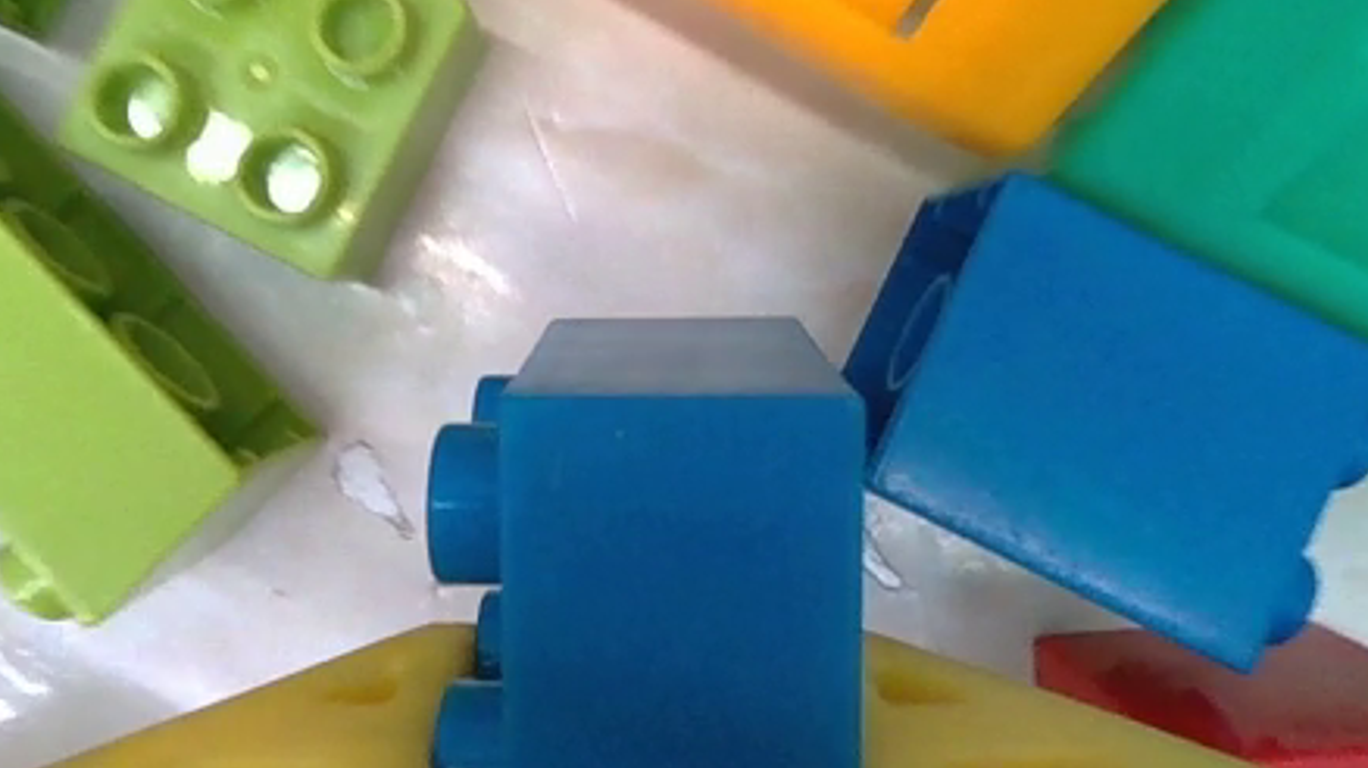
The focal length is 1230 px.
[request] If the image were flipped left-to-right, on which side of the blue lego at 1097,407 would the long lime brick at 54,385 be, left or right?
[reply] Right.
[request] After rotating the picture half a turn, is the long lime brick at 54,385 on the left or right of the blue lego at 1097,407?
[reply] Right.
